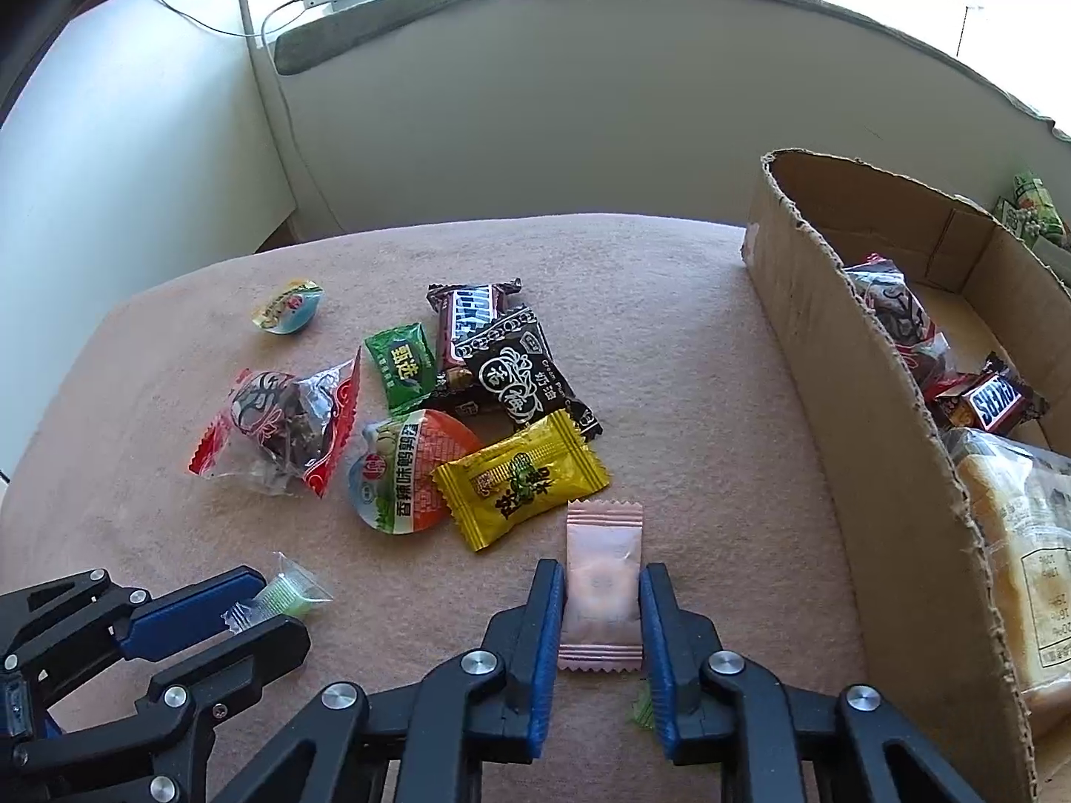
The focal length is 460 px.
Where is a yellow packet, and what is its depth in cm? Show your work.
Position in the image: (545, 465)
Edges: (451, 512), (586, 444)
Size in pixels = √((586 - 451)² + (512 - 444)²) = 151 px
Actual size ≈ 4.6 cm
Depth = focal length · actual size / size in pixels = 460 · 4.6 / 151 = 14.0 cm
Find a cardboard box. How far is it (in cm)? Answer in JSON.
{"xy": [935, 652], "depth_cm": 7.1}
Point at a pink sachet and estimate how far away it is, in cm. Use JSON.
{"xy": [602, 622], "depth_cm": 11.5}
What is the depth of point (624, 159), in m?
0.528
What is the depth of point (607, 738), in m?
0.101
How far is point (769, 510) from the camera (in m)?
0.137
